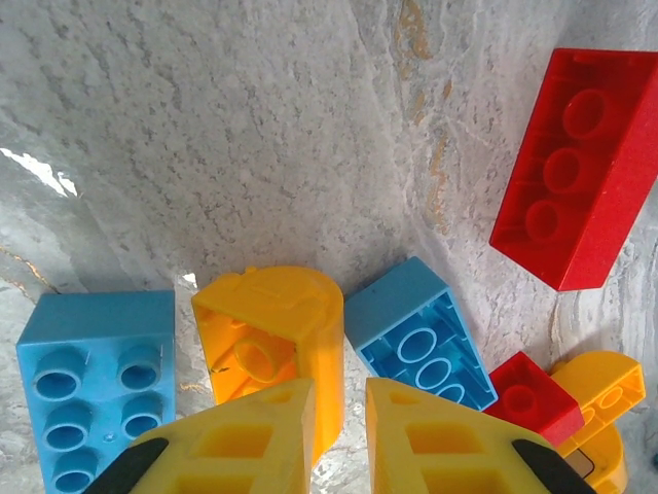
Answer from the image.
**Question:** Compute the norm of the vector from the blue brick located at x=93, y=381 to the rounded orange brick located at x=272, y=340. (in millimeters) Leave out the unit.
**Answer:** 43

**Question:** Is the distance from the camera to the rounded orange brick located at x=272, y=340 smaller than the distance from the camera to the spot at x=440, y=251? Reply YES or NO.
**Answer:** YES

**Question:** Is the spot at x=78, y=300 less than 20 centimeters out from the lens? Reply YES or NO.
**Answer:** YES

